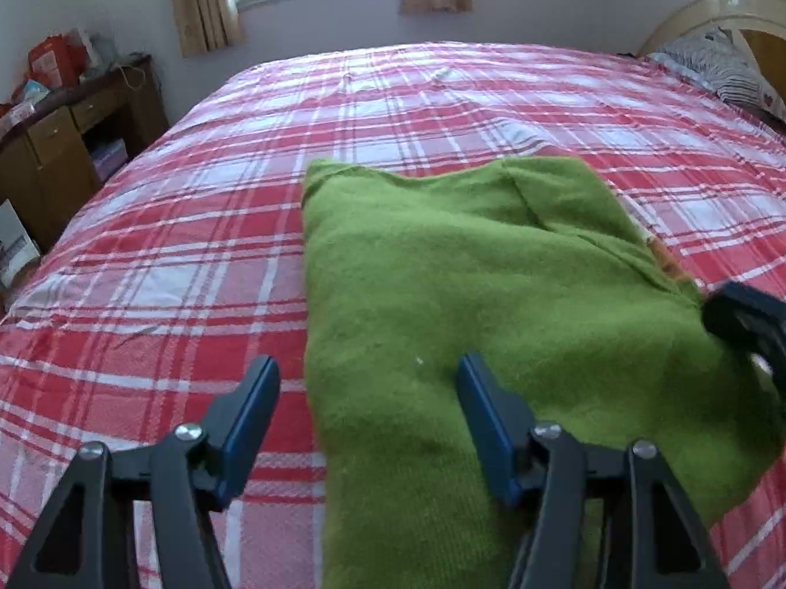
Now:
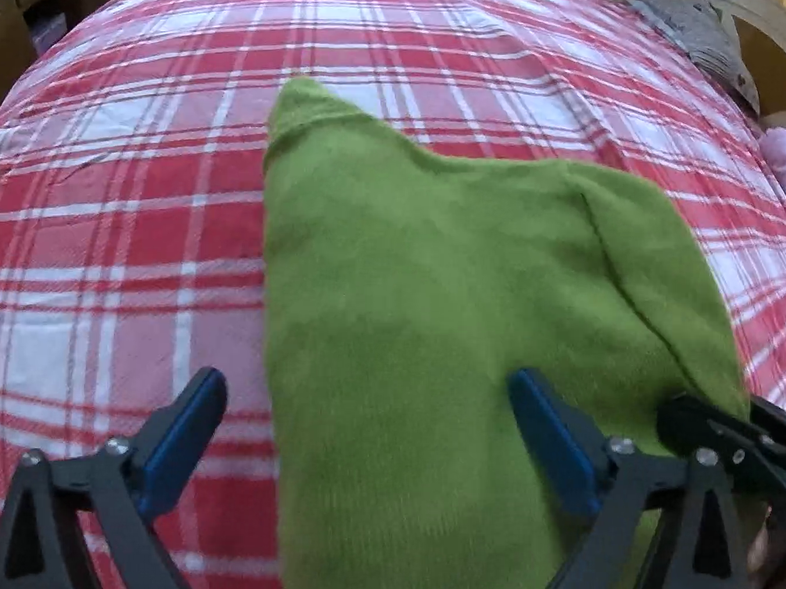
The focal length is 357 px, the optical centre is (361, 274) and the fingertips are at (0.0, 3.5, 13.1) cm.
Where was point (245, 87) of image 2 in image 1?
[288, 254]
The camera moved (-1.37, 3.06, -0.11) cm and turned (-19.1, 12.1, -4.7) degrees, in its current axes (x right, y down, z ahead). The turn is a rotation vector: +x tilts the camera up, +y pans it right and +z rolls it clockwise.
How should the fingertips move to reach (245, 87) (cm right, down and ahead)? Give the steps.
Match in image 1: (288, 254)
Lens distortion: too large to triangulate
Depth ≈ 19.7 cm
Right of the camera ≈ -7.4 cm
Down from the camera ≈ -12.0 cm
Offset = (right, down, depth) - fingertips = (-7.4, -12.0, 19.7) - (0.0, 3.5, 13.1) = (-7.4, -15.5, 6.6) cm
Between the fingers? no
